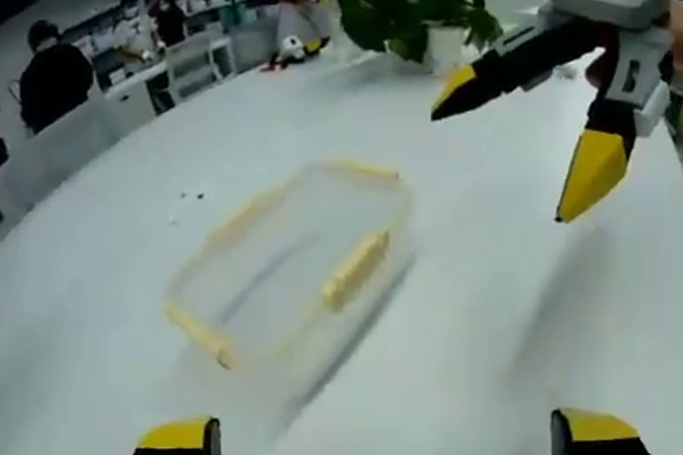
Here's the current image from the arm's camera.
Operator: What distance separates the potted plant from the camera? Reply in plain English.
Robot: The camera sees the potted plant at a depth of 57.3 centimeters.
Operator: Width of the container seen at (282,288) please. Reply in plain English.
Robot: The span of the container seen at (282,288) from edge to edge is 12.8 centimeters.
